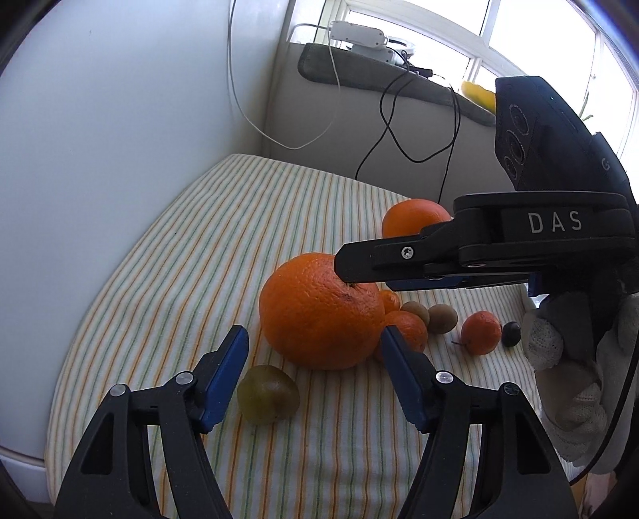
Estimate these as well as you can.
Taking depth into account, pixel (134, 115) and pixel (488, 169) are 24 inches apart.
Straight-line distance, pixel (371, 250) to pixel (127, 209): 8 inches.
From the viewpoint of this photo, pixel (127, 209) is 6 inches away.
Along the camera's viewing axis, pixel (371, 250) is 4 inches out.
Measured from the camera, pixel (399, 354) is 3 inches away.
